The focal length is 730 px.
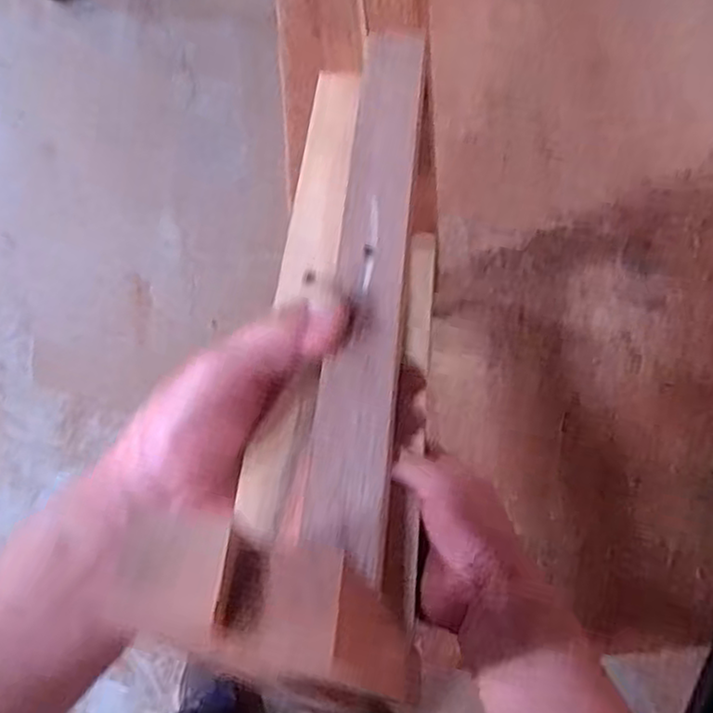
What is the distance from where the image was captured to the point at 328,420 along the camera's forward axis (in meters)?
0.288

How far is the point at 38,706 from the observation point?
27.3cm

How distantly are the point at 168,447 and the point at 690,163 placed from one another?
1.965 feet

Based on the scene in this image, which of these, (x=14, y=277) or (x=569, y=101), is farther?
(x=14, y=277)

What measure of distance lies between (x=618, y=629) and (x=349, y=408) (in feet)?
1.300

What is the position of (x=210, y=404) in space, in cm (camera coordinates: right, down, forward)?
(-5.9, 1.9, 29.5)

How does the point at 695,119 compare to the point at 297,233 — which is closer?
the point at 297,233

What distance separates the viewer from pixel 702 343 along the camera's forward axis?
0.649 meters

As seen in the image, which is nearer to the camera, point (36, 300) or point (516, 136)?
point (516, 136)

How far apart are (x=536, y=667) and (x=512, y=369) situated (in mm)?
299

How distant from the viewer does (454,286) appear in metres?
0.649

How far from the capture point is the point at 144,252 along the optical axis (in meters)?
1.444

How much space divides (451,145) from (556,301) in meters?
0.182

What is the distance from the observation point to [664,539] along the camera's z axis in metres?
0.593

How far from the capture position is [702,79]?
2.383ft

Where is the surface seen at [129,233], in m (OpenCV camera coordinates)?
(-0.449, -0.243, 1.450)

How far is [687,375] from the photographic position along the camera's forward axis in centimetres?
64.0

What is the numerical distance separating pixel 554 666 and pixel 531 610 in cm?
3.1

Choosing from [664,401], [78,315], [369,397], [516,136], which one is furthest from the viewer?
[78,315]

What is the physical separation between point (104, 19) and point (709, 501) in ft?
5.208

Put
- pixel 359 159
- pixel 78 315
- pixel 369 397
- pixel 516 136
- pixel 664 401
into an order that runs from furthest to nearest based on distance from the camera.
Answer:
pixel 78 315, pixel 516 136, pixel 664 401, pixel 359 159, pixel 369 397

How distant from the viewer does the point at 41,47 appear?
1.587m

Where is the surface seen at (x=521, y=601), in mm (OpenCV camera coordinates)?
(91, 136, 407)
